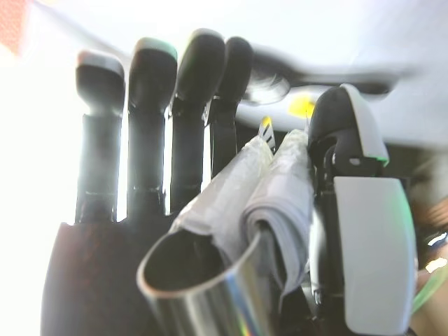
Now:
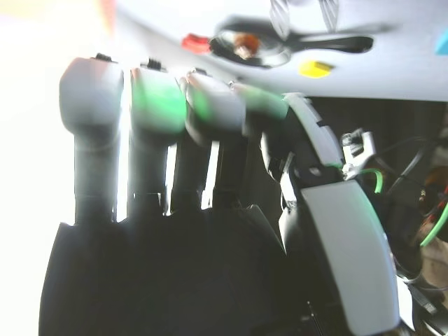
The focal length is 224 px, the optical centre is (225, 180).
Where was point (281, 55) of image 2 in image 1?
[272, 88]
